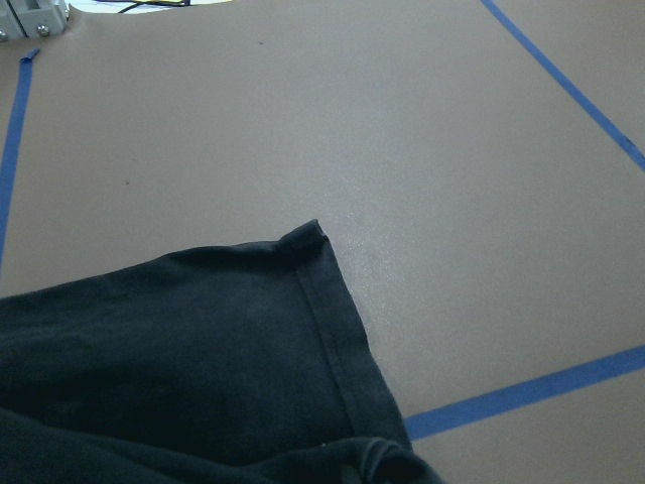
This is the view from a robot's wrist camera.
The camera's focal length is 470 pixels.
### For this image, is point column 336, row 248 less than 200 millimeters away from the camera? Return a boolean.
false

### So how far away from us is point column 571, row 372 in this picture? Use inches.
approx. 8.6 inches

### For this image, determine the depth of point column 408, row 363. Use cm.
approx. 22.1 centimeters

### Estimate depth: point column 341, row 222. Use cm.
approx. 27.3 centimeters

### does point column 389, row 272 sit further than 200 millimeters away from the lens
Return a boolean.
true

